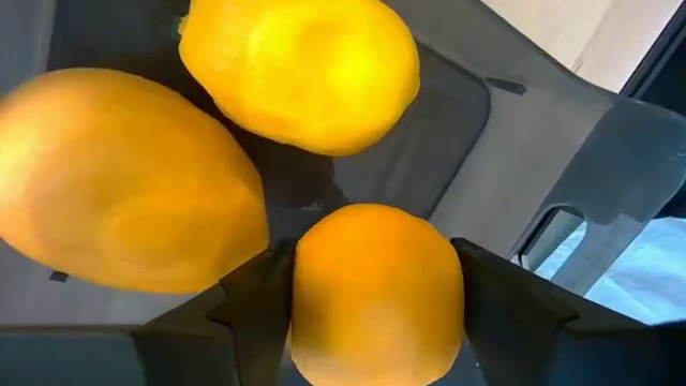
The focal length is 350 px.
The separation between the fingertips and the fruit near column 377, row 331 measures 3.2 cm.
